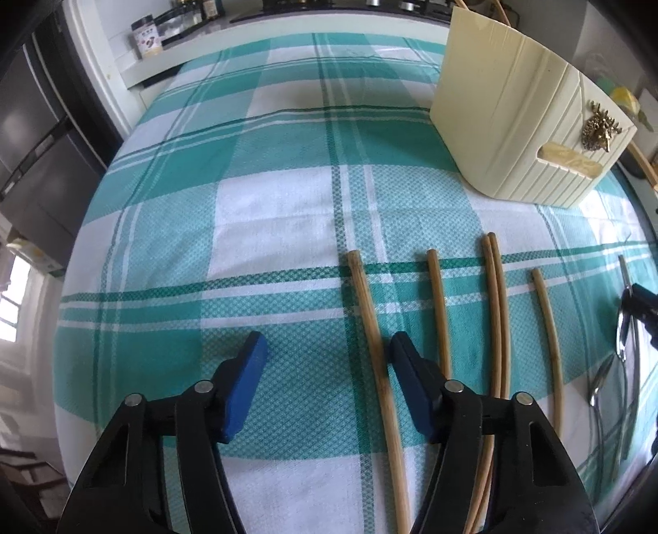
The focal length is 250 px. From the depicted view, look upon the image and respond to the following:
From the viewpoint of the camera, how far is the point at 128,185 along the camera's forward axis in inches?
7.00

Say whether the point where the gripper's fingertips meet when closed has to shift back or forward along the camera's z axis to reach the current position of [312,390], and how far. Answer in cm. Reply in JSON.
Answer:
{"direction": "back", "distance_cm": 1.9}

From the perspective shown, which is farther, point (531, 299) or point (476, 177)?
point (476, 177)

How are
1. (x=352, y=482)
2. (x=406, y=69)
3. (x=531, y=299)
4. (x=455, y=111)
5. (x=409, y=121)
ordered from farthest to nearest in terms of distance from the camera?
(x=406, y=69) > (x=409, y=121) > (x=455, y=111) > (x=531, y=299) > (x=352, y=482)

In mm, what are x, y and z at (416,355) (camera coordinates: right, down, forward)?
(35, 33, 92)

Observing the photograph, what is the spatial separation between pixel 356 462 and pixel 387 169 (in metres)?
0.18

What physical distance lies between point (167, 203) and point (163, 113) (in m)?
0.20

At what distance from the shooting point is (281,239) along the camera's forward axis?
0.476ft

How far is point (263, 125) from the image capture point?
0.642ft

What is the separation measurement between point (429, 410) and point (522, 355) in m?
0.10

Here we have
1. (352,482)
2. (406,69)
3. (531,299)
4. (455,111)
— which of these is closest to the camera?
(352,482)

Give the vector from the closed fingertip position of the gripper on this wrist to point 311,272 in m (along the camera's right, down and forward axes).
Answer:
(-0.008, -0.034, 0.005)

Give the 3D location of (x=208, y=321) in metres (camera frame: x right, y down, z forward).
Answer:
(-0.064, 0.027, 0.126)

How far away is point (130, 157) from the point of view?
0.652 ft

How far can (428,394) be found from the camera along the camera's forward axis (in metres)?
0.07

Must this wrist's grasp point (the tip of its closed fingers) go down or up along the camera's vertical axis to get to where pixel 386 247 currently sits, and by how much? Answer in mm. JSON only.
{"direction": "up", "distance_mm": 48}

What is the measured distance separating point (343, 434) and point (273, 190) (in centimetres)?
15.0

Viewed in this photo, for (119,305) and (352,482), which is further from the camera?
(119,305)

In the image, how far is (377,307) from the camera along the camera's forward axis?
12.6cm

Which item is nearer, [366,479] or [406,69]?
[366,479]

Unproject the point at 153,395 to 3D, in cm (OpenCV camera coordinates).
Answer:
(-9.9, 7.1, 10.8)

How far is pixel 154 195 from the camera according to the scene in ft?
0.55

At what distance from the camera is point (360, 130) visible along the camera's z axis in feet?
0.61

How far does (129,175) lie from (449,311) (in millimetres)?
296

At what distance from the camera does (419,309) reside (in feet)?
0.41

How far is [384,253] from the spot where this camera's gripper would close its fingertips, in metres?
0.06

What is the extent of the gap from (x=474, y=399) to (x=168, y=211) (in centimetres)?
20.8
